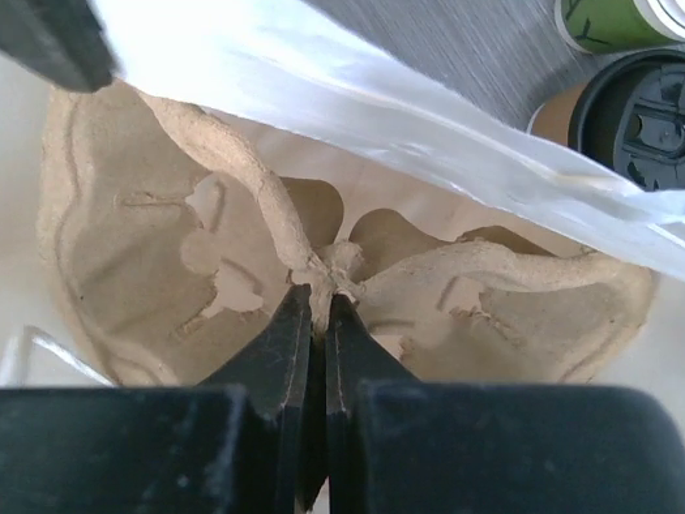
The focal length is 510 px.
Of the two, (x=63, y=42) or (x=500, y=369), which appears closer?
(x=63, y=42)

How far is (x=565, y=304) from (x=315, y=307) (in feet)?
0.250

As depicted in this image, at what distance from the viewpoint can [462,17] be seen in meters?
0.342

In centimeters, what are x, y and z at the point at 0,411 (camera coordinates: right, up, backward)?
(-2.3, -1.0, -3.3)

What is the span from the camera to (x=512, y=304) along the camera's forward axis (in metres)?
0.154

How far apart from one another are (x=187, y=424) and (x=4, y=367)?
40.6 centimetres

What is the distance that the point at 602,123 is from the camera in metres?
0.265

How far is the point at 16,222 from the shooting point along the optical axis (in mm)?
340

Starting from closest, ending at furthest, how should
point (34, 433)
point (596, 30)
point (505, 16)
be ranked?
point (34, 433)
point (596, 30)
point (505, 16)

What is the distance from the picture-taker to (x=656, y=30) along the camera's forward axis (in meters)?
0.260

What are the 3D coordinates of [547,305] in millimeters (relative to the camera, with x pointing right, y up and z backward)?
(60, -14, -153)

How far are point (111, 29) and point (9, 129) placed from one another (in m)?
0.308

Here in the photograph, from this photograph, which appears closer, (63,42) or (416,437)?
(416,437)

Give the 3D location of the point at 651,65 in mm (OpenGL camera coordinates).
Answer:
(158, 98, -261)

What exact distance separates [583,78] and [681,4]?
0.419 feet

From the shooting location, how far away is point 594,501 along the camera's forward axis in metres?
0.031

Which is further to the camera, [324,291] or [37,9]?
[324,291]

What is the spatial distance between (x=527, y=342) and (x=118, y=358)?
12.7 cm

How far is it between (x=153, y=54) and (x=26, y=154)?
299 millimetres

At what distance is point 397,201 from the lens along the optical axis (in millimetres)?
349

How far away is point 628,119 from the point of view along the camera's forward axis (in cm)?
26.0

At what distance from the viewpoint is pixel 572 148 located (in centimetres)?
27.9

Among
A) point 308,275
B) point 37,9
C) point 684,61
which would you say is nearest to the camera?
point 37,9
